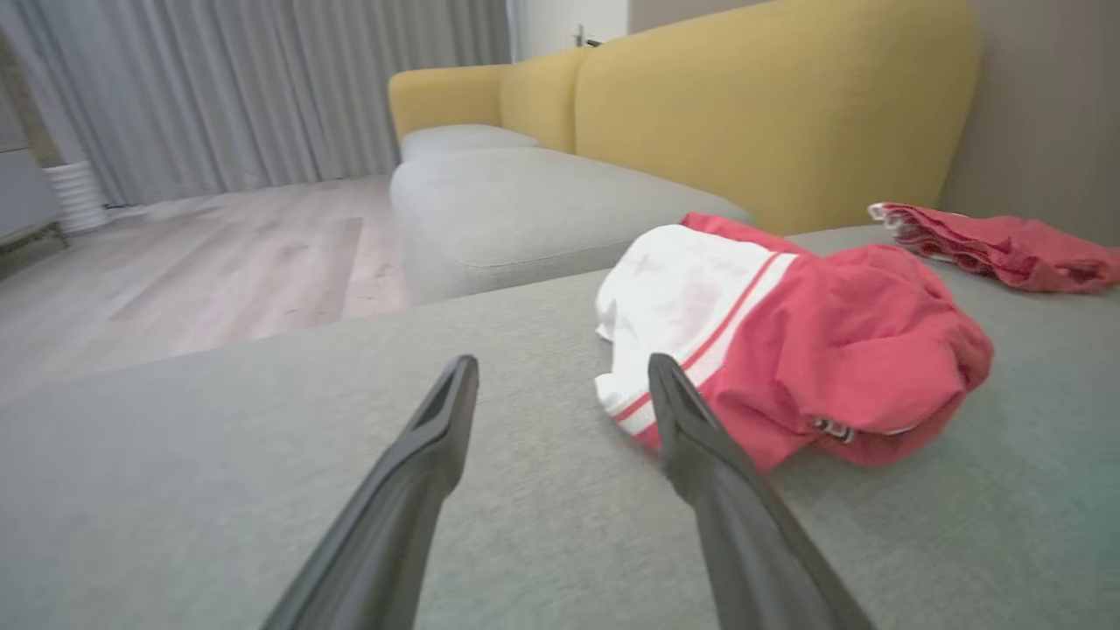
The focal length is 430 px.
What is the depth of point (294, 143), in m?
3.065
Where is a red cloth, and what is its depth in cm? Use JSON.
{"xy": [857, 360], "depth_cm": 17.2}
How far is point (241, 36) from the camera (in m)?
2.700
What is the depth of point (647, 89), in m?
1.072
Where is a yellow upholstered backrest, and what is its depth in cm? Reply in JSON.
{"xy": [787, 103], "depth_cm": 68.6}
